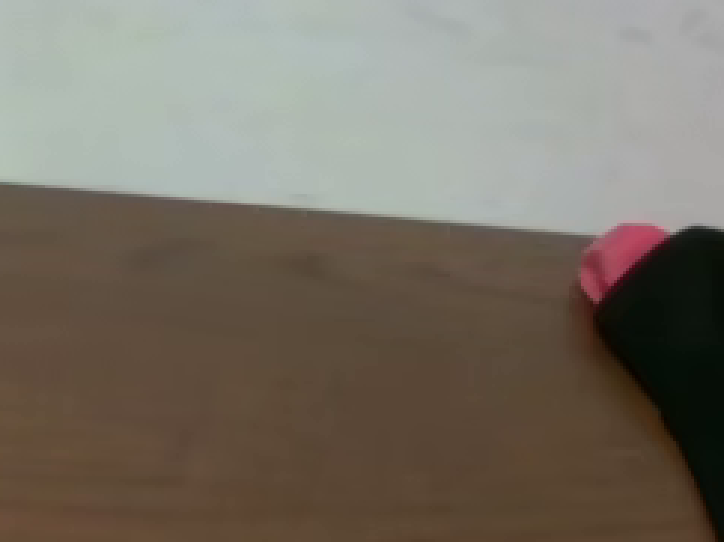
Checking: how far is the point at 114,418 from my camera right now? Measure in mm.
Approx. 398 mm.
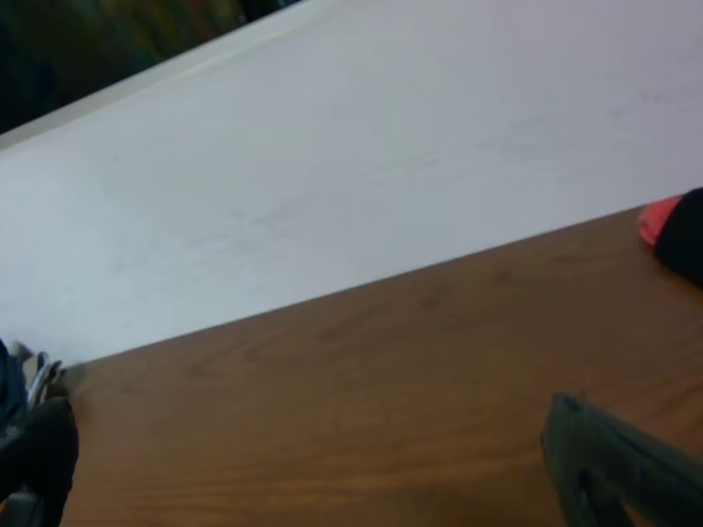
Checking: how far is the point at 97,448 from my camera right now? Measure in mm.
Approx. 551 mm.
